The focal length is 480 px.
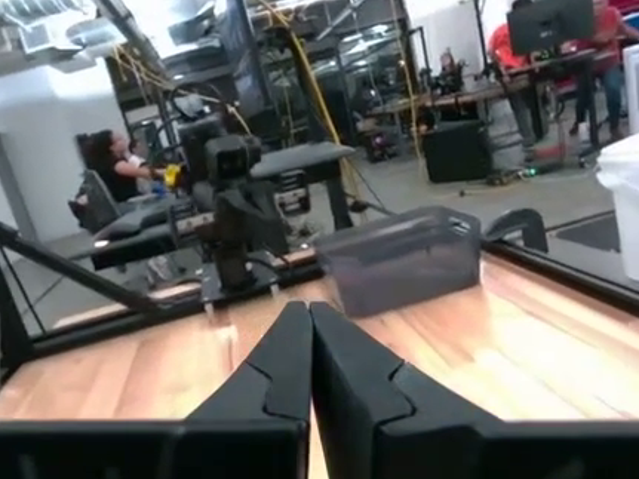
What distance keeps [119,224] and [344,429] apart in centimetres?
132.0

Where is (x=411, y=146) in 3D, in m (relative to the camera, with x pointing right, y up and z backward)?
(0.898, 0.930, -4.897)

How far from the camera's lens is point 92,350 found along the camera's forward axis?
0.689 meters

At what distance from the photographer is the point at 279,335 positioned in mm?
85

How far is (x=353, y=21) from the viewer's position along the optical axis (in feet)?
15.174

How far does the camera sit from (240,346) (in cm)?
60.1

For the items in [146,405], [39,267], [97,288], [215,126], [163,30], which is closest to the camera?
[146,405]

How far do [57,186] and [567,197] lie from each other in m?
4.465

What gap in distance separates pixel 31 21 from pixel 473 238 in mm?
4545

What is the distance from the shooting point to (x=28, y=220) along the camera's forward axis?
4.486m

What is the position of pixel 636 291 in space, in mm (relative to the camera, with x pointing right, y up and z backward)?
(305, -50, -497)

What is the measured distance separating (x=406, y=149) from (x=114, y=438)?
5035 mm

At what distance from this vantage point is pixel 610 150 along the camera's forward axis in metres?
2.201

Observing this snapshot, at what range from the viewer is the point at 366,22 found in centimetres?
465.0

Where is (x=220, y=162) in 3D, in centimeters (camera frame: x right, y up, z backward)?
(-12.1, 9.3, -57.1)

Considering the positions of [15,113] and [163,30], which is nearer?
[163,30]

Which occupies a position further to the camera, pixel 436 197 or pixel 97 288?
pixel 436 197

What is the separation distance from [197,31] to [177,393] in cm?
414.4

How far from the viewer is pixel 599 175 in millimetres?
2243

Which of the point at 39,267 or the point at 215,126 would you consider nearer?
the point at 215,126

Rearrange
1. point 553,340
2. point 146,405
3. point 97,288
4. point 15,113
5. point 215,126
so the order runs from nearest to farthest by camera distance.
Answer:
point 553,340, point 146,405, point 215,126, point 97,288, point 15,113

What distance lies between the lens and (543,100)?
14.109 ft

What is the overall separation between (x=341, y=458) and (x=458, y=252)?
1.816ft
